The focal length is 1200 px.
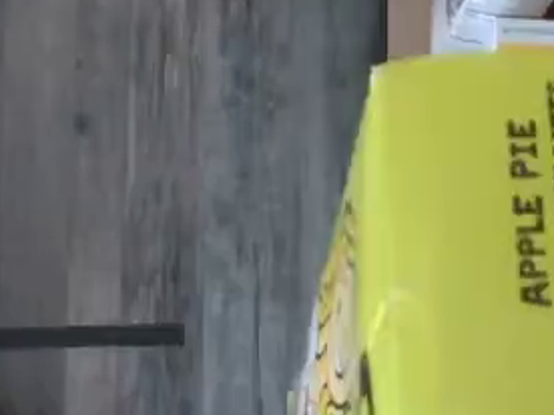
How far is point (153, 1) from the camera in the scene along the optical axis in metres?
1.139

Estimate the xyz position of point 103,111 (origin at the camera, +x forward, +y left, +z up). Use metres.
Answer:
(1.107, 0.158, 0.087)

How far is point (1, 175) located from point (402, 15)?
383mm

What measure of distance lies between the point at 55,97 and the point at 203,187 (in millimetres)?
160

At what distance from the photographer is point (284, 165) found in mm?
1098

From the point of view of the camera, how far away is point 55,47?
1.123m

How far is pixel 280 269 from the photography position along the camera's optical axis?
3.513 feet

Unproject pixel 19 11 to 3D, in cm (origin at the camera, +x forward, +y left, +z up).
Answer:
(113.2, 23.8, 18.1)

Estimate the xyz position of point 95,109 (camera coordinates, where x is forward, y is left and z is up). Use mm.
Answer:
(1107, 165, 89)

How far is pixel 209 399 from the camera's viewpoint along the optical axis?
1.036 m

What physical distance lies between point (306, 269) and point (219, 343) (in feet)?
0.334

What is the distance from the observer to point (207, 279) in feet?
3.497

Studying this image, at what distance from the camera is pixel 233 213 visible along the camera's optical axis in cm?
108.4

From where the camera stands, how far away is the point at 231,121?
3.636 ft

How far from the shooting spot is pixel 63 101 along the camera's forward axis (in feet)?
3.635
